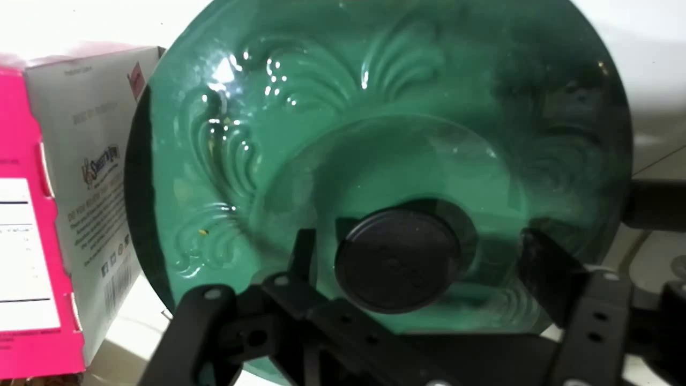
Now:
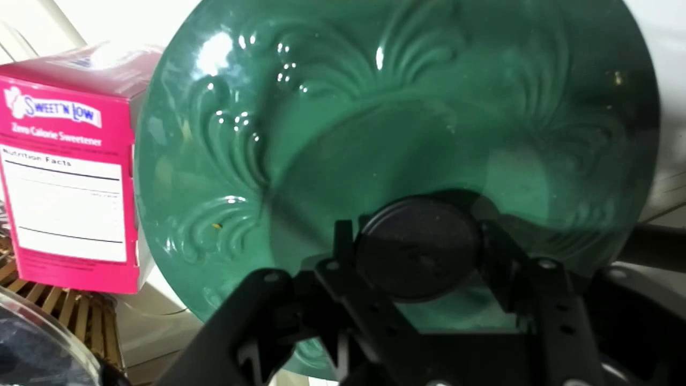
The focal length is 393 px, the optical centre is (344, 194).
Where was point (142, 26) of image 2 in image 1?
[66, 17]
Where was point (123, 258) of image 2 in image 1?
[55, 322]
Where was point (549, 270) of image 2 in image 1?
on the gripper
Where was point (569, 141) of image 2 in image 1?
moved
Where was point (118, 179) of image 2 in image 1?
[26, 201]
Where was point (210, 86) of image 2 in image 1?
moved
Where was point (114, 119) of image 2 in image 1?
[2, 103]
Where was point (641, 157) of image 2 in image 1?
moved
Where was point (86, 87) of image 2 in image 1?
out of view
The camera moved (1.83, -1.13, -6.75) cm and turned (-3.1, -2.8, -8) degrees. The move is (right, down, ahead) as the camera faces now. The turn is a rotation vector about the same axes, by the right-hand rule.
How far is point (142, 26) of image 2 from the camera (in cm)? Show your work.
Same point in image 1: (66, 17)
Lens distortion: small
Corrected for the turn = (66, 17) rotated by (3.1, 2.8, 8) degrees = (115, -39)
Disparity in y = -39 - 26 = -65 px
Pixels from centre = -39 - 194 = -233 px
Depth = (focal length * move down - pixels from centre * move ahead) / disparity = (393 * (-1.13) - (-233) * (-6.75)) / (-65) = (-444.09 - 1572.75) / (-65) = -2016.84 / (-65) = 31.0 cm
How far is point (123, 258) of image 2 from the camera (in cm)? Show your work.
Same point in image 1: (55, 322)
Lens distortion: small
Corrected for the turn = (55, 322) rotated by (3.1, 2.8, 8) degrees = (74, 257)
Disparity in x = 74 - 123 = -49 px
Pixels from centre = 74 - 344 = -270 px
Depth = (focal length * move right - pixels from centre * move ahead) / disparity = (393 * 1.83 - (-270) * (-6.75)) / (-49) = (719.19 - 1822.5) / (-49) = -1103.31 / (-49) = 22.5 cm
